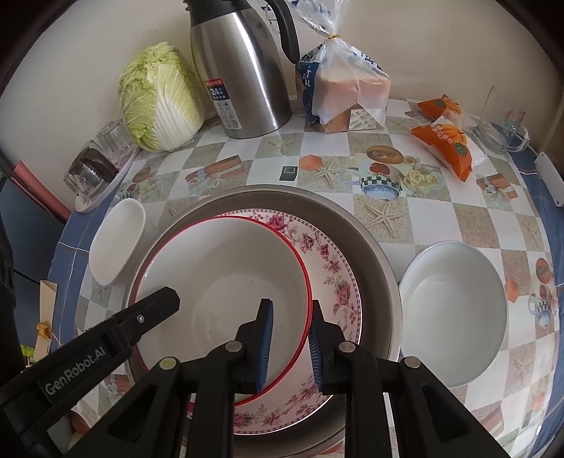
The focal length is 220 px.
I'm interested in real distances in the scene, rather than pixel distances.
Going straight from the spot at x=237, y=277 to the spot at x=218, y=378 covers 11.4 centimetres.
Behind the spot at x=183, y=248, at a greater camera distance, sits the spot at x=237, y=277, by 2.6 centimetres.
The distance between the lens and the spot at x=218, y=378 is 6.0 centimetres.
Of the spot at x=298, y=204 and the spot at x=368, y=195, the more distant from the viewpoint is the spot at x=368, y=195.
